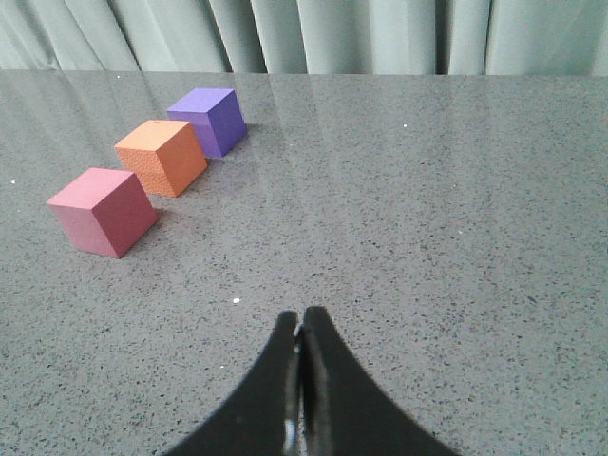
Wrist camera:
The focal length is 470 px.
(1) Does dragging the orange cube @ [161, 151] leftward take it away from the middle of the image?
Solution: yes
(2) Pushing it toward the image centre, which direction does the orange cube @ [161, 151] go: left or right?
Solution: right
